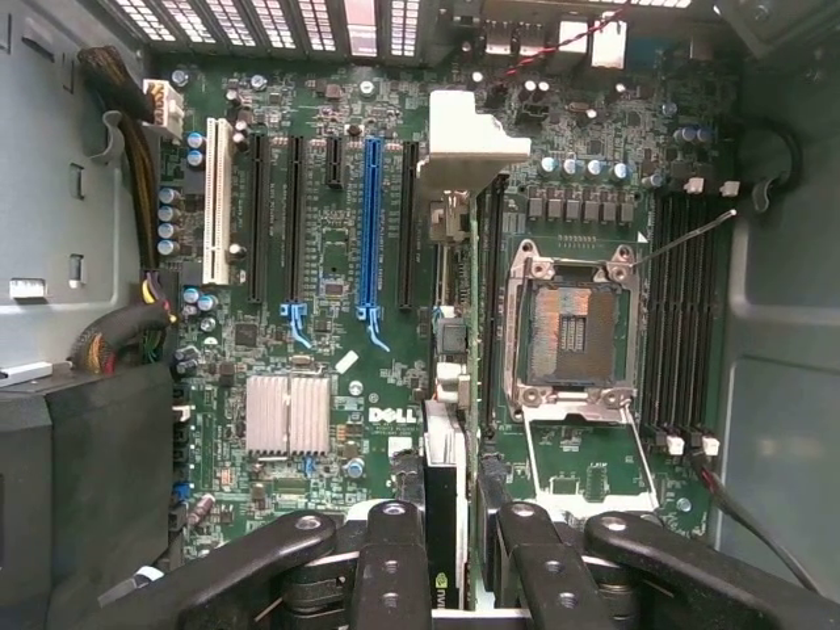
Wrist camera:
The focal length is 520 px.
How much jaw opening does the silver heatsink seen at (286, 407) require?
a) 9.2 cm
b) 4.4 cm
b
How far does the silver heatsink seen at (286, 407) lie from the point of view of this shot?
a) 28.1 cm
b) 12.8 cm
a
